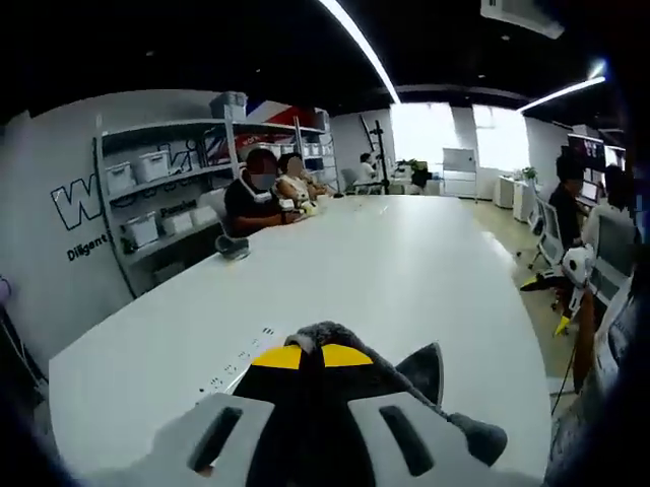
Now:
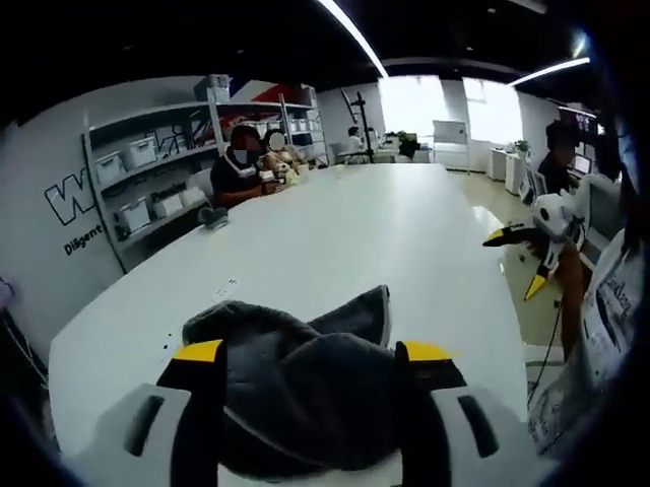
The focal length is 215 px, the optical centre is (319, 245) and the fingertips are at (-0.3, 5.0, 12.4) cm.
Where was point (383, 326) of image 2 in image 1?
[438, 389]
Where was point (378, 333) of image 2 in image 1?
[434, 395]
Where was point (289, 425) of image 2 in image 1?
out of view
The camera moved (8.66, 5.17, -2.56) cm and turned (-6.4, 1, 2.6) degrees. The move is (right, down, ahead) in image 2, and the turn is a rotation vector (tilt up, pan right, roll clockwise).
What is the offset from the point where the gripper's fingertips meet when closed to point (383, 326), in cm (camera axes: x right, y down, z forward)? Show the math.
In image 1: (438, 389)
Lens distortion: too large to triangulate
Depth ≈ 30.0 cm
Right of the camera ≈ 9.7 cm
Down from the camera ≈ 12.2 cm
Offset = (right, down, depth) - fingertips = (9.7, 12.2, 30.0) - (-0.3, 5.0, 12.4) = (10.0, 7.2, 17.6) cm
Between the fingers? no
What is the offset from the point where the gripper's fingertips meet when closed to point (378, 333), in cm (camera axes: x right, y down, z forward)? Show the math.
In image 1: (434, 395)
Lens distortion: too large to triangulate
Depth ≈ 29.2 cm
Right of the camera ≈ 8.7 cm
Down from the camera ≈ 13.0 cm
Offset = (right, down, depth) - fingertips = (8.7, 13.0, 29.2) - (-0.3, 5.0, 12.4) = (9.0, 8.0, 16.8) cm
Between the fingers? no
